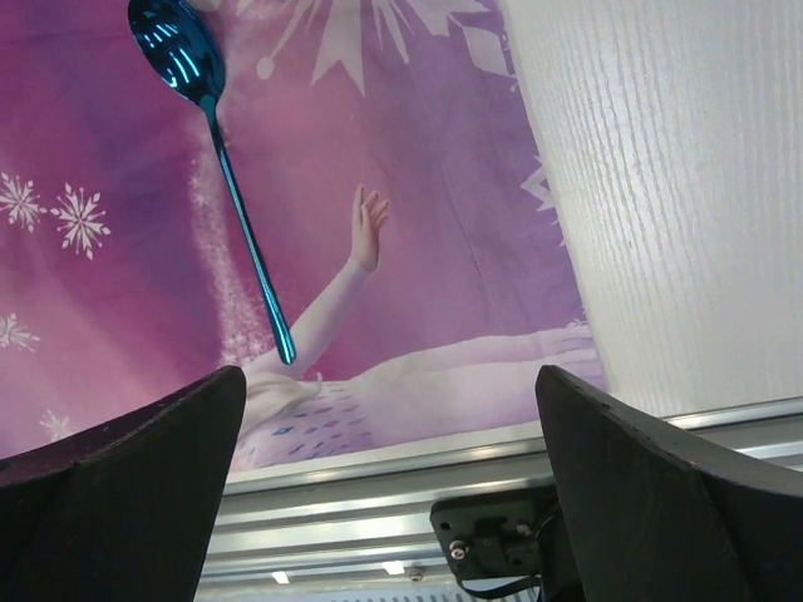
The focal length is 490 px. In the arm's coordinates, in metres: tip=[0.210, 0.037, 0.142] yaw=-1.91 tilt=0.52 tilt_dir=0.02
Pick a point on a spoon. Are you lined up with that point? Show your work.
Spoon: pixel (232, 188)
Spot straight below the gripper: (437, 255)
Gap right in the picture ≈ -0.115 m
Gap up in the picture ≈ 0.031 m
Picture right, in the arm's axes = (cos(yaw), sin(yaw)) = (cos(-1.91), sin(-1.91)) = (-0.333, -0.943)
Picture up, in the arm's axes = (-sin(yaw), cos(yaw)) = (0.943, -0.333)
Move = gap right × picture right + gap up × picture up = -0.115 × (-0.333, -0.943) + 0.031 × (0.943, -0.333) = (0.068, 0.098) m
Target = tip + move = (0.210, 0.037) + (0.068, 0.098) = (0.278, 0.135) m
Length of the move = √(0.068² + 0.098²) = 0.119 m
Lined up (within 0.02 m)? 0.119 ≥ 0.02, so no
